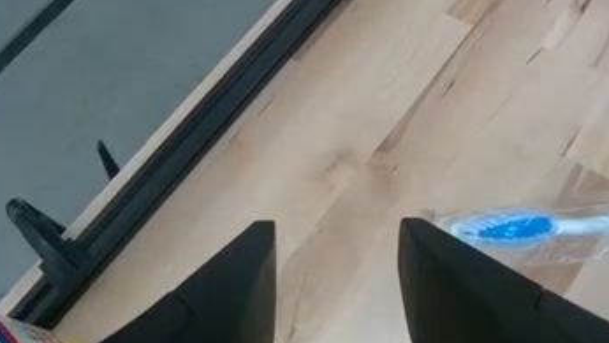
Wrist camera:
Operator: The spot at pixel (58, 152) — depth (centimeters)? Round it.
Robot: Close to 159 cm.
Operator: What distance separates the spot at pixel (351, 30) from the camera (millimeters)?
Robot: It's roughly 407 mm from the lens.
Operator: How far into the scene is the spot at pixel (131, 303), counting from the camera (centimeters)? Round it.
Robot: Its depth is about 35 cm.
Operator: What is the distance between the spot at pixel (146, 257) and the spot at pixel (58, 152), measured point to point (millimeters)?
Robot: Best guess: 1360 mm.
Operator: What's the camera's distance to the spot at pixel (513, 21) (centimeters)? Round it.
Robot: About 38 cm.
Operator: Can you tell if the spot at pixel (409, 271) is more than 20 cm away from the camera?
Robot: No.
